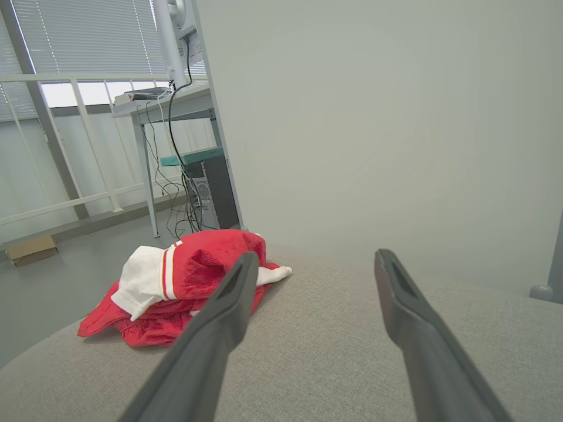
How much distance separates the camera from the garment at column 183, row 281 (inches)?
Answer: Close to 12.3 inches.
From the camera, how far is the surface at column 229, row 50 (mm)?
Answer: Roughly 884 millimeters.
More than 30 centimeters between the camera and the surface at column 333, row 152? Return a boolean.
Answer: True
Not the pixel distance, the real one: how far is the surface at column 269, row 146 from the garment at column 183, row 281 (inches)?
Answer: I get 25.2 inches.
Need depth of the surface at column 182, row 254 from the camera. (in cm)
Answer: That's 33.7 centimeters.
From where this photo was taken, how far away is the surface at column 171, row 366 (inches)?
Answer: Its depth is about 2.5 inches.
